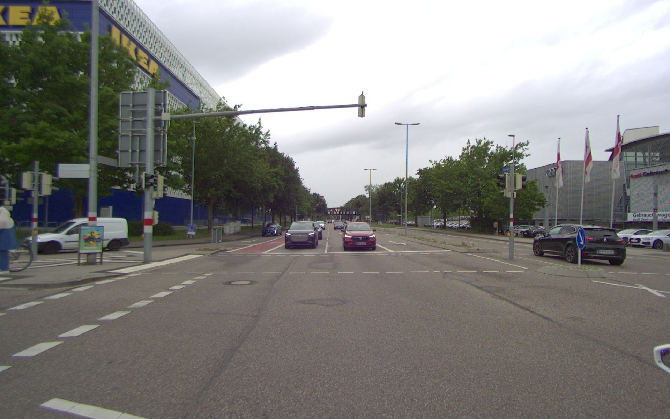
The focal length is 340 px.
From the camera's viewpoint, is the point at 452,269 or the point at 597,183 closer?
the point at 452,269

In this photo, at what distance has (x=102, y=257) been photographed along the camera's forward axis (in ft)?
43.1

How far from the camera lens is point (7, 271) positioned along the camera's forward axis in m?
8.80

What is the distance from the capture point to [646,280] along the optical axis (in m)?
8.54

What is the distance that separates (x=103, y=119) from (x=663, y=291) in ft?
93.0

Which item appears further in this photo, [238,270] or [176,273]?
[238,270]

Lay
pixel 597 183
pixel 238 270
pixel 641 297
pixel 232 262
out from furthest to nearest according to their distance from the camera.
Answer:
1. pixel 597 183
2. pixel 232 262
3. pixel 238 270
4. pixel 641 297

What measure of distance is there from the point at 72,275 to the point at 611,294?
11.7 meters

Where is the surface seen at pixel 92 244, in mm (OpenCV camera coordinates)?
(-8236, 1048, 11560)

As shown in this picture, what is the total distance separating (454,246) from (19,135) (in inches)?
1021

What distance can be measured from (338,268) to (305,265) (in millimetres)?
1341

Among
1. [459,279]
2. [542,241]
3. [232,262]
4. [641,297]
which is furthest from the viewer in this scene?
[542,241]

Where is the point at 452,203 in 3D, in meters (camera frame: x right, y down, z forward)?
(16.00, -1.19, 47.85)

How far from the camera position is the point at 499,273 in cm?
929

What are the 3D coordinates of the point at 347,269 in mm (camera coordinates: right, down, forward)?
(273, 1614, 10051)

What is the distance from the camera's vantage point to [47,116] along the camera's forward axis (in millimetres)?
24600

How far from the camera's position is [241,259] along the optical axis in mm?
12905

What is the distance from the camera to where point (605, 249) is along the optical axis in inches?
460

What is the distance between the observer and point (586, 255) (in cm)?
1191

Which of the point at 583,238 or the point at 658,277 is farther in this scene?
the point at 583,238

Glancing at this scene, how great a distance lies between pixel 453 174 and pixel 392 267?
1525 inches

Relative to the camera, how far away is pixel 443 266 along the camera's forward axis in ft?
34.7

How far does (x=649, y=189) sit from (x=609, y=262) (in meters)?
31.7
